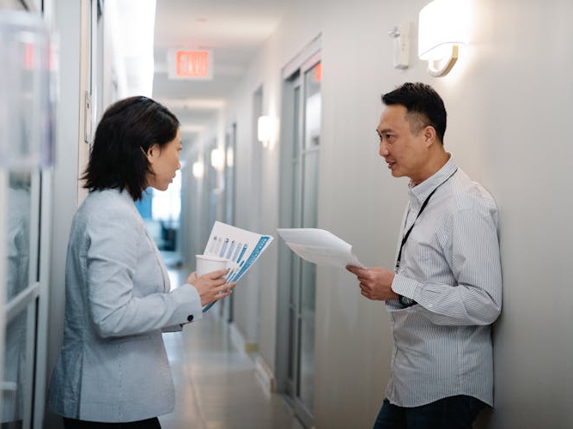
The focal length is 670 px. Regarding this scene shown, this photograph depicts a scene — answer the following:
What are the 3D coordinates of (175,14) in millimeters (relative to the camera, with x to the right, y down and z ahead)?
(-940, -1703, 5684)

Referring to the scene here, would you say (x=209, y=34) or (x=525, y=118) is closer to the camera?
(x=525, y=118)

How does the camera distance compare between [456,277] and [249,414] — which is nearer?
[456,277]

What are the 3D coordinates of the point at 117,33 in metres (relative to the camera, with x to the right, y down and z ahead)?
(-1.54, -1.66, 6.12)

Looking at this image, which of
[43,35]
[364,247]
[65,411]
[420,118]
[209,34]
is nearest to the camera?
[43,35]

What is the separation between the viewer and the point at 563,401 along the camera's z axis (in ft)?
5.67

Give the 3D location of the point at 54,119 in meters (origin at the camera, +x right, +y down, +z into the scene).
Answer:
(-0.34, -0.14, 1.00)

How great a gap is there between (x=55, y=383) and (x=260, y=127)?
15.4 ft

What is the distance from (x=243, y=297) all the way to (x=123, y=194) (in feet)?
20.9

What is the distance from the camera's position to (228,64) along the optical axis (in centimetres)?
780

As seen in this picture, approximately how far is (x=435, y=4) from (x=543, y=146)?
744 mm

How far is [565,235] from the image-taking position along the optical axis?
1.70 m

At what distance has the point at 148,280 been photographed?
70.0 inches

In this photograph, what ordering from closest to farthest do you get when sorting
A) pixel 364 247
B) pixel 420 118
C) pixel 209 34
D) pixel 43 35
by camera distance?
1. pixel 43 35
2. pixel 420 118
3. pixel 364 247
4. pixel 209 34

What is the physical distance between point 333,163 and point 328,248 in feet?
6.65

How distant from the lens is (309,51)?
471 centimetres

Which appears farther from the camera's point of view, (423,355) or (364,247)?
(364,247)

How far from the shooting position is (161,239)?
886 inches

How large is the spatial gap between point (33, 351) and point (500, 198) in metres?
1.72

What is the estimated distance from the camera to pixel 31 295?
2.27m

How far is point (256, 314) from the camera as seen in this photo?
736cm

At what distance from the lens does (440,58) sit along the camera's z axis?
242cm

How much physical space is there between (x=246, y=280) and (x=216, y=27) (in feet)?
10.2
